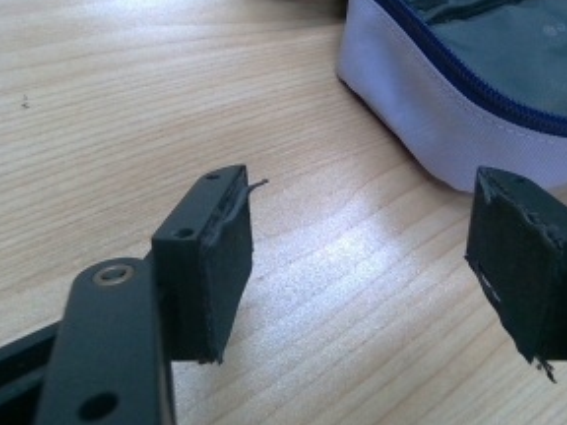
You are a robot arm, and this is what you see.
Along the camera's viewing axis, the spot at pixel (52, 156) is 5.9 in out.
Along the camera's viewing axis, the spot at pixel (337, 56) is 7.4 in out.
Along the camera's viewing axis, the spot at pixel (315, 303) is 5.1 in out.
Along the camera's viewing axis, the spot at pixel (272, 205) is 5.8 in out.
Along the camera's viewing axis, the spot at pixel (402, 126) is 6.1 in out.
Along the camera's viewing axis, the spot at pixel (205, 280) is 2.9 in out.
